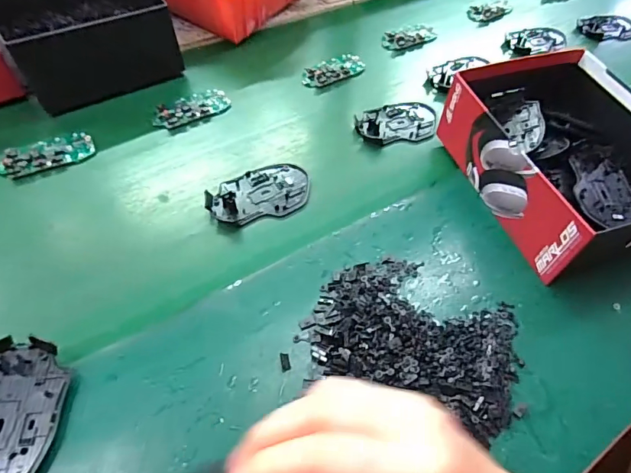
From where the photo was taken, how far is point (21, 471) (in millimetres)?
310

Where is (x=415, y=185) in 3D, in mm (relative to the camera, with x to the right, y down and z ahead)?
(119, -59, 494)

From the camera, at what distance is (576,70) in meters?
0.520

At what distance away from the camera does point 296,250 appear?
0.438m

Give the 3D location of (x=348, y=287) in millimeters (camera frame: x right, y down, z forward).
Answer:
(32, 49, 401)

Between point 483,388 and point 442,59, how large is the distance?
0.536m

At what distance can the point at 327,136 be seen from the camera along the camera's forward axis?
54.6 centimetres

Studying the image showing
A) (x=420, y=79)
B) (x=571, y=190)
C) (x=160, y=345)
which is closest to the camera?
(x=160, y=345)

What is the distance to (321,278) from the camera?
41.2 cm

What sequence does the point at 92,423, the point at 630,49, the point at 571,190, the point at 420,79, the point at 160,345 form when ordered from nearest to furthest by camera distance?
the point at 92,423
the point at 160,345
the point at 571,190
the point at 420,79
the point at 630,49

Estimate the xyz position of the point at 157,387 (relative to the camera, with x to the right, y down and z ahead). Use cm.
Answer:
(-12.8, 12.4, 35.4)

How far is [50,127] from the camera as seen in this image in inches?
21.92

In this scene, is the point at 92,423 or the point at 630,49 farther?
the point at 630,49

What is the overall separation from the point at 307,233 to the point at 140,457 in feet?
0.802

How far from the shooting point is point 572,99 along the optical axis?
1.727 ft

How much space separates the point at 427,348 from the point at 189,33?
59.6 cm

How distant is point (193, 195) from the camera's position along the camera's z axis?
0.489m

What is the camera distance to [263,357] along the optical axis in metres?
0.368

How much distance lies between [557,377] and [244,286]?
297 millimetres

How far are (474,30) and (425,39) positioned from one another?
0.115 meters

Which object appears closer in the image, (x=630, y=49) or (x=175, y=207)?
(x=175, y=207)

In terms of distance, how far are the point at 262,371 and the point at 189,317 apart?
0.085 metres

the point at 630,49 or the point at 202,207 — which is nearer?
the point at 202,207
